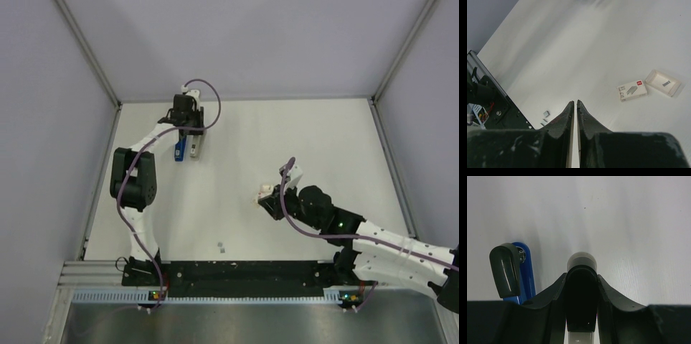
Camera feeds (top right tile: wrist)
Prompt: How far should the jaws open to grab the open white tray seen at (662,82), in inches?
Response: The open white tray seen at (662,82): about 1.4 inches.

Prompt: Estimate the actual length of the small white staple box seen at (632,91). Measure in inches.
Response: Maybe 2.0 inches.

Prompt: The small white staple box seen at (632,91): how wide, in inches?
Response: 1.3 inches

